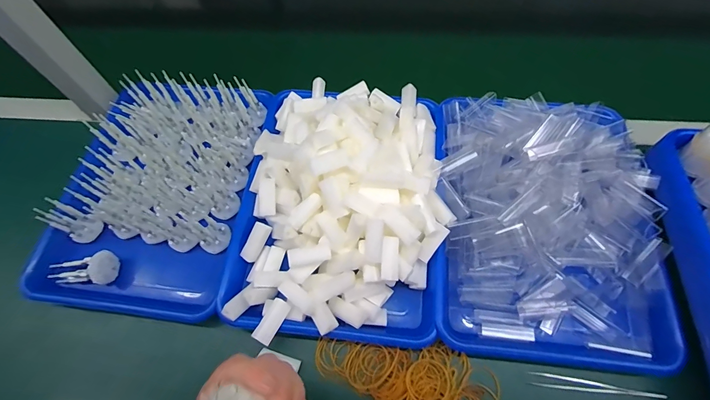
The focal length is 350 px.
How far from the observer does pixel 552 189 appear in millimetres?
416

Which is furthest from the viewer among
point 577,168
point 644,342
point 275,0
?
point 275,0

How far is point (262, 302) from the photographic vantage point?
391 millimetres

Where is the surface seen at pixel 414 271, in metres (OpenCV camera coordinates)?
(0.069, 0.083, 0.411)

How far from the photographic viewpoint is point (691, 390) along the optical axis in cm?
34.7

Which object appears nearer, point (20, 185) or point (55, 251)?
point (55, 251)

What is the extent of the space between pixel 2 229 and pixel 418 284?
658 mm

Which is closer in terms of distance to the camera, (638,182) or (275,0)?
(638,182)

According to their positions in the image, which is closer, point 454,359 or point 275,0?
point 454,359

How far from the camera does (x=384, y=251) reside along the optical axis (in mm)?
369

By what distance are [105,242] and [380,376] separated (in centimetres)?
38.6

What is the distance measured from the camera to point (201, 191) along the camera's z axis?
1.524 ft

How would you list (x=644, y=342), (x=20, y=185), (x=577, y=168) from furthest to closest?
(x=20, y=185) > (x=577, y=168) > (x=644, y=342)

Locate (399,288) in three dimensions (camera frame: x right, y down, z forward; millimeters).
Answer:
(53, 104, 417)

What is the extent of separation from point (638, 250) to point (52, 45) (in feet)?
2.524

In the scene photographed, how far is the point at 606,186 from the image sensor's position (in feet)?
1.337

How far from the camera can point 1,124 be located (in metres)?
0.562

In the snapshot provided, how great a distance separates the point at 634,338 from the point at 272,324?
37.9 cm

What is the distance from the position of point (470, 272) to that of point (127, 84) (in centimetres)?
53.1

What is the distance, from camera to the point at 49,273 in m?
0.428

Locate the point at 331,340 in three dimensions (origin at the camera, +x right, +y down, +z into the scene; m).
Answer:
(-0.027, 0.157, 0.397)

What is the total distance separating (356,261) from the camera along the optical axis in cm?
36.5

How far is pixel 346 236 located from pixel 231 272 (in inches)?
5.69
